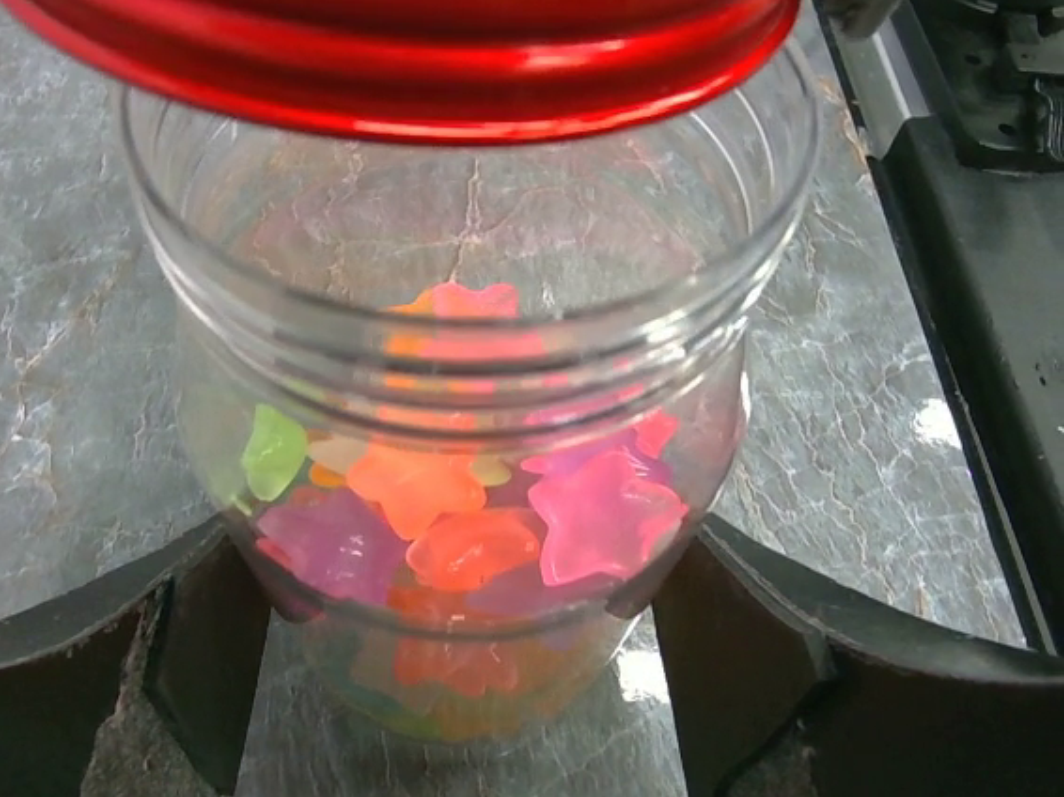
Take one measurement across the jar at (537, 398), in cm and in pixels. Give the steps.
Real size ≈ 15.0 cm
Opposite edges: (180, 423), (740, 385)
Apparent size = √((740 - 180)² + (423 - 385)²) = 561 px
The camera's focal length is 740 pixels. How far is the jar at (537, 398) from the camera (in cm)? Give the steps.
Distance = focal length × real size / apparent size = 740 × 15.0 / 561 = 19.8 cm
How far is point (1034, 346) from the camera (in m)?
0.22
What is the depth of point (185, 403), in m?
0.19
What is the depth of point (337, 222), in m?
0.23
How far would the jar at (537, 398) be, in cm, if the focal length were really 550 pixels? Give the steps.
Distance = focal length × real size / apparent size = 550 × 15.0 / 561 = 14.7 cm
